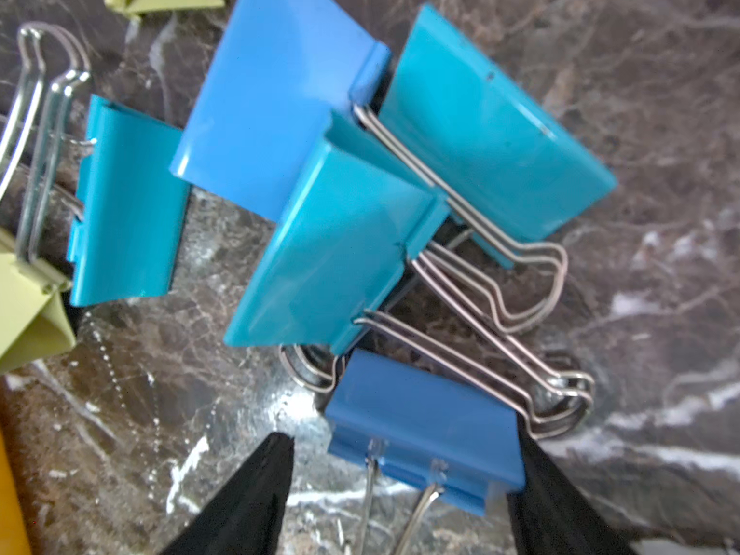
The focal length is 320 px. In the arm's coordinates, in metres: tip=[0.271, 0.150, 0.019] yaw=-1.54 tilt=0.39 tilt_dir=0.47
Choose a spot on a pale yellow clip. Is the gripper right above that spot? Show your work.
Pale yellow clip: at (20, 324)
Going straight down, the gripper lands at: (394, 451)
Offset right in the image ≈ -0.114 m
Offset up in the image ≈ 0.033 m
Image right, in the arm's axes = (cos(yaw), sin(yaw)) = (cos(-1.54), sin(-1.54)) = (0.031, -1.000)
Image up, in the arm's axes = (-sin(yaw), cos(yaw)) = (1.000, 0.031)
Move = offset right × image right + offset up × image up = -0.114 × (0.031, -1.000) + 0.033 × (1.000, 0.031) = (0.029, 0.115) m
Target = tip + move = (0.271, 0.150) + (0.029, 0.115) = (0.300, 0.265) m
Distance to move = √(0.029² + 0.115²) = 0.119 m
Lined up (within 0.02 m)? 0.119 ≥ 0.02, so no
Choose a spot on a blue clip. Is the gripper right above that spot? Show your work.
Blue clip: at (123, 242)
Going straight down, the gripper lands at: (394, 451)
Offset right in the image ≈ -0.076 m
Offset up in the image ≈ 0.056 m
Image right, in the arm's axes = (cos(yaw), sin(yaw)) = (cos(-1.54), sin(-1.54)) = (0.031, -1.000)
Image up, in the arm's axes = (-sin(yaw), cos(yaw)) = (1.000, 0.031)
Move = offset right × image right + offset up × image up = -0.076 × (0.031, -1.000) + 0.056 × (1.000, 0.031) = (0.054, 0.078) m
Target = tip + move = (0.271, 0.150) + (0.054, 0.078) = (0.325, 0.228) m
Distance to move = √(0.054² + 0.078²) = 0.095 m
Lined up (within 0.02 m)? 0.095 ≥ 0.02, so no
